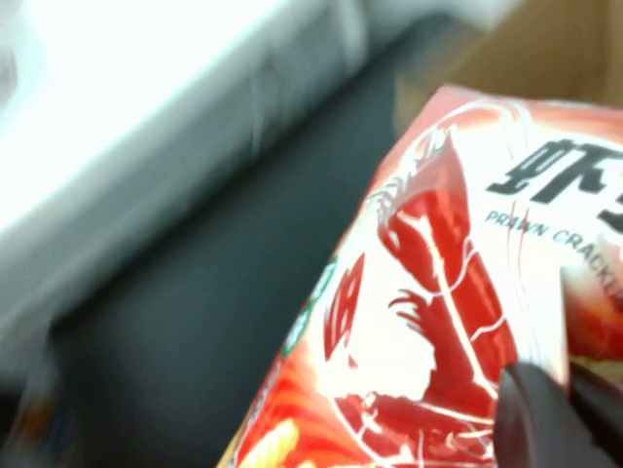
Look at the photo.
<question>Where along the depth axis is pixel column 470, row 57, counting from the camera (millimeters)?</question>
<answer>That's 469 mm.</answer>
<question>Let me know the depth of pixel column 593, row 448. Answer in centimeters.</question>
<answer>It's about 8.5 cm away.</answer>
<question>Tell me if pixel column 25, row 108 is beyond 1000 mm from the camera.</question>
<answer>no</answer>
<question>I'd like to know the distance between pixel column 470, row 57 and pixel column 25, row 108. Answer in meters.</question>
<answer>They're about 0.415 m apart.</answer>
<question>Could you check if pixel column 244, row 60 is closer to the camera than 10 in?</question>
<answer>no</answer>
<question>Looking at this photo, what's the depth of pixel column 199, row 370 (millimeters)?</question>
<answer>I'd say 512 mm.</answer>
